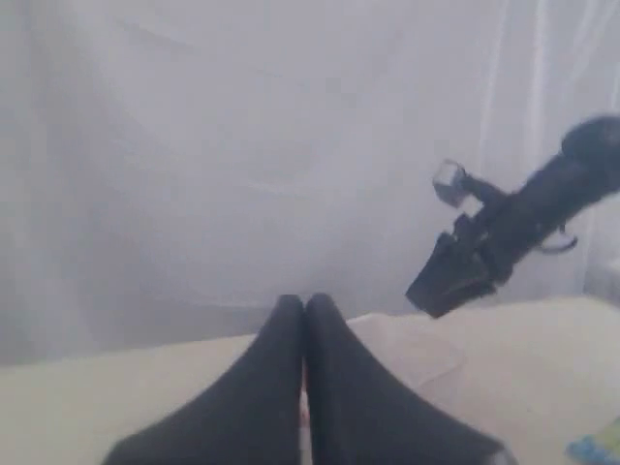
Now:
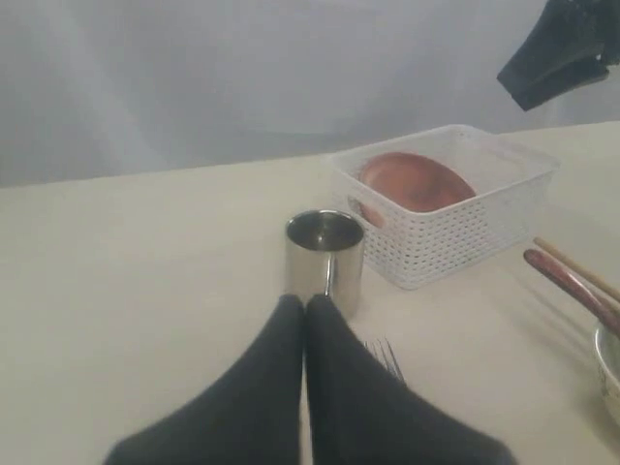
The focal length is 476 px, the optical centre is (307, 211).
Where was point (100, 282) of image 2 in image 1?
out of view
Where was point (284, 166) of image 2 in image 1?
[206, 346]
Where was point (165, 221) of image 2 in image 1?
[74, 411]
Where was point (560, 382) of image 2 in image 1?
out of view
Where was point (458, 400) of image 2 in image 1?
out of view
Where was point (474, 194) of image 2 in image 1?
hidden
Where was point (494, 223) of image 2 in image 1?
hidden
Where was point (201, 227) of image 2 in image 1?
[111, 418]
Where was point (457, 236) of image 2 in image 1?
hidden
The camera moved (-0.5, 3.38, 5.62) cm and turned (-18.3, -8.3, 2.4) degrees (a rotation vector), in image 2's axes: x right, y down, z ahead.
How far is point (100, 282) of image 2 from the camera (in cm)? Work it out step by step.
Match in image 1: out of view, so can't triangulate
Depth ≈ 44.1 cm
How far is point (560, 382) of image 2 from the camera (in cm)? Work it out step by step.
Match in image 1: out of view, so can't triangulate
Depth ≈ 35.8 cm
